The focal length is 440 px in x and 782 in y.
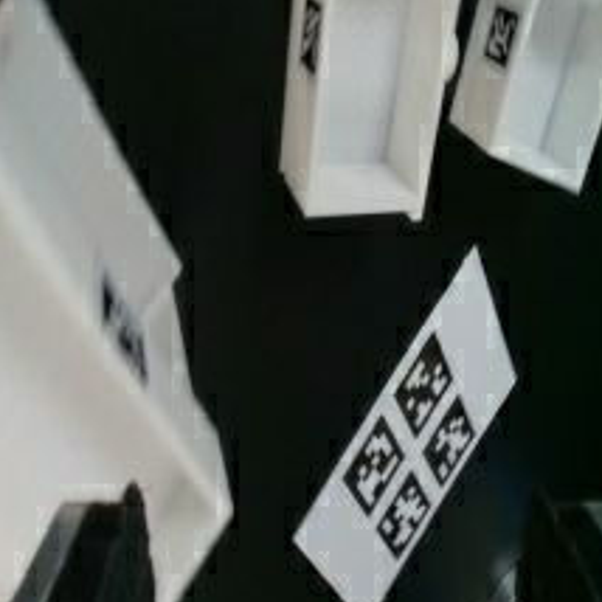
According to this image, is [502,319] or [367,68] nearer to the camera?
[367,68]

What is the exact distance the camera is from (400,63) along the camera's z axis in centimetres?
29.4

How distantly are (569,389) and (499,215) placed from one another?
21.0cm

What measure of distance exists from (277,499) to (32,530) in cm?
21.4

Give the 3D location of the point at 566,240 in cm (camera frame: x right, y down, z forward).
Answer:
(25.6, -3.3, 42.5)

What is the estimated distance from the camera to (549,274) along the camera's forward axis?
42.9 centimetres

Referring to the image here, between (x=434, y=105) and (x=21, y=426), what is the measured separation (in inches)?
8.96

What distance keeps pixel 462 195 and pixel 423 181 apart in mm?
93

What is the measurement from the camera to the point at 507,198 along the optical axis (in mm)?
376

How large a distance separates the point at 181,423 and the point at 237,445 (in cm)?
17.2

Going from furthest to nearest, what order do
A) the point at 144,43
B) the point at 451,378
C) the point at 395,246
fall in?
the point at 451,378, the point at 395,246, the point at 144,43

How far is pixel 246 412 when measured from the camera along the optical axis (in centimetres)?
32.7

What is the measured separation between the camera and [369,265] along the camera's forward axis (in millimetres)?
336

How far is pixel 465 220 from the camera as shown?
363mm

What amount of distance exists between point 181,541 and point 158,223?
0.391 ft

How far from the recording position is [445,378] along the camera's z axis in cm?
40.8

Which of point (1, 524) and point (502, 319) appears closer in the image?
point (1, 524)

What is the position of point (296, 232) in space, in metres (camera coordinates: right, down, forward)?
(-0.003, -0.026, 0.302)

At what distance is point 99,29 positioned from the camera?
0.736 feet

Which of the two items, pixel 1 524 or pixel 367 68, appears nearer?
pixel 1 524

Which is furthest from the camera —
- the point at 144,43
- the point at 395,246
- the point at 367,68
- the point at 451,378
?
the point at 451,378

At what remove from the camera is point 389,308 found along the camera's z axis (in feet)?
1.168

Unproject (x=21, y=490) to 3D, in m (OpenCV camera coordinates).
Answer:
(-0.103, 0.039, 0.166)
